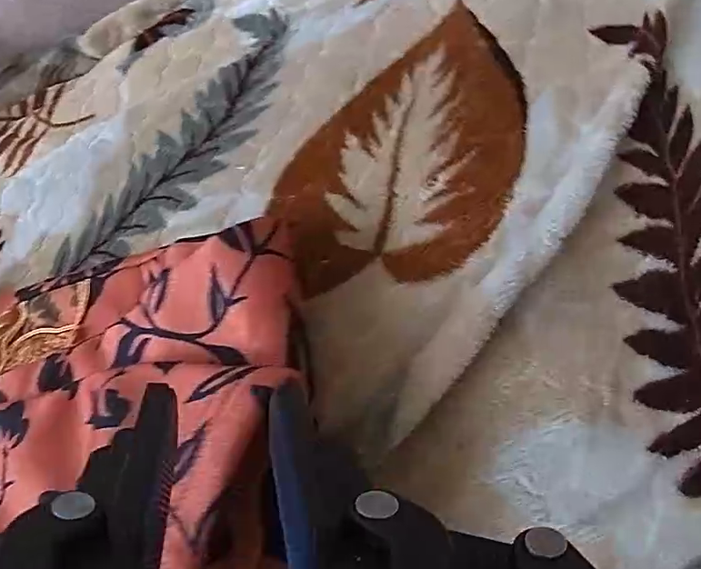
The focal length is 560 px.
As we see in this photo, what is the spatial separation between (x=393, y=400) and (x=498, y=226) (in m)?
0.078

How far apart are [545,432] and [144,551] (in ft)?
0.429

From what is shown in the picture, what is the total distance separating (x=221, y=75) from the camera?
1.002ft

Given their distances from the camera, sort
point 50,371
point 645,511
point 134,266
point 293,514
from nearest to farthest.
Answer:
point 293,514 → point 645,511 → point 50,371 → point 134,266

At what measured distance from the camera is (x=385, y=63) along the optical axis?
0.904 ft

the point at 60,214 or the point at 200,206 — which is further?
the point at 60,214

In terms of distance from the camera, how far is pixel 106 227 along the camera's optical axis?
28.1 centimetres

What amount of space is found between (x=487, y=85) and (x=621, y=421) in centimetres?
16.1

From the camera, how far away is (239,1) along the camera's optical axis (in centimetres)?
34.9

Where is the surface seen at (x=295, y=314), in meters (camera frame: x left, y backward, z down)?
(0.019, -0.192, 0.010)

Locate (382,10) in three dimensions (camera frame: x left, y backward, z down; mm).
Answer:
(-25, -298, -157)

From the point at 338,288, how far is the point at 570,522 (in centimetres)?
12.3

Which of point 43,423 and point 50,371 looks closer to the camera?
point 43,423

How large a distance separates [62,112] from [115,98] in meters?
0.051

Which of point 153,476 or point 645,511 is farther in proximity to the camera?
point 645,511

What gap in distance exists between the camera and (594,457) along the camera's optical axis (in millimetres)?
155

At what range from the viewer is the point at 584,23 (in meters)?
0.242

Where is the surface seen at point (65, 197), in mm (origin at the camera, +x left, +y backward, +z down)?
(173, -307, -53)

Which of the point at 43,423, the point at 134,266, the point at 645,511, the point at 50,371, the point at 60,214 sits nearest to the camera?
the point at 645,511

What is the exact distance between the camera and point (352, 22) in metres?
0.301

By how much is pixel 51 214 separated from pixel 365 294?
0.696 ft

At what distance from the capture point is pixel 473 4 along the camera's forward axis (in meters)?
0.274

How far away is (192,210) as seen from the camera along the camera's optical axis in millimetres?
268
